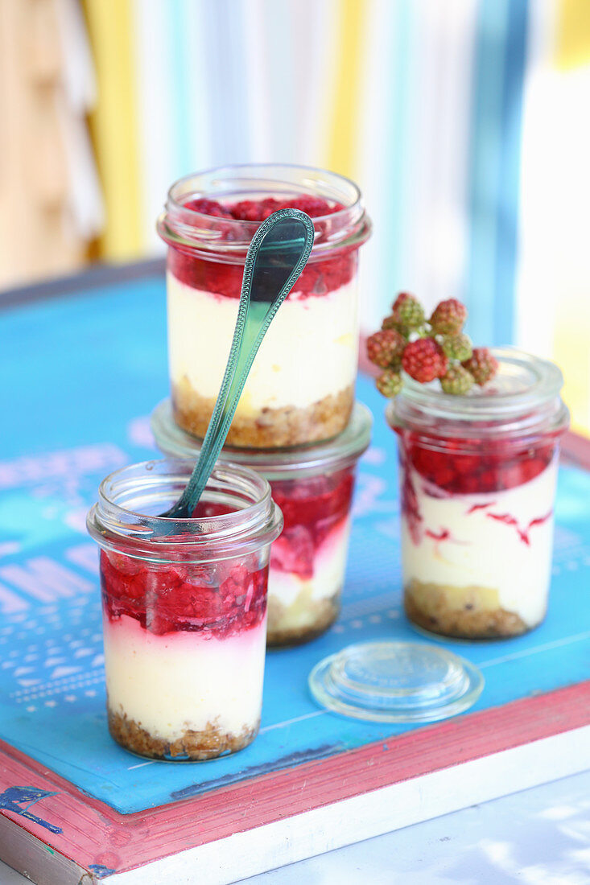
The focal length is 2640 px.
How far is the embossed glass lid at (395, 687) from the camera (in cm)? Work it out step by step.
Edges: (308, 682), (483, 682)
Real size across the line of sight ≈ 5.9 cm
Size in pixels = 483 − 308 = 175 px
Depth = focal length × real size / size in pixels = 2640 × 5.9 / 175 = 89.0 cm
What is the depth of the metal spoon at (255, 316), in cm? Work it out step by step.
Edges: (300, 210), (161, 516)
Real size across the line of sight ≈ 10.8 cm
Size in pixels = √((300 − 161)² + (516 − 210)²) = 336 px
Depth = focal length × real size / size in pixels = 2640 × 10.8 / 336 = 84.9 cm
